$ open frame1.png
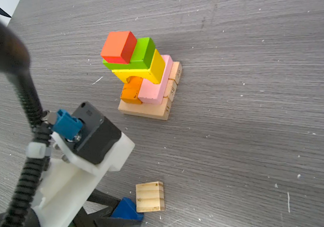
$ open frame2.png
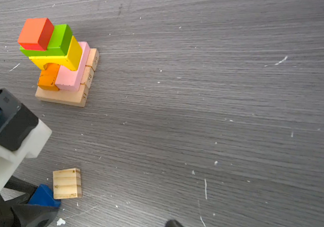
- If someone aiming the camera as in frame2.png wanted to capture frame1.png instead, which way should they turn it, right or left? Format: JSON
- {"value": "left"}
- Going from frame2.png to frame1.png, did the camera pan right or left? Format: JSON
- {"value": "left"}
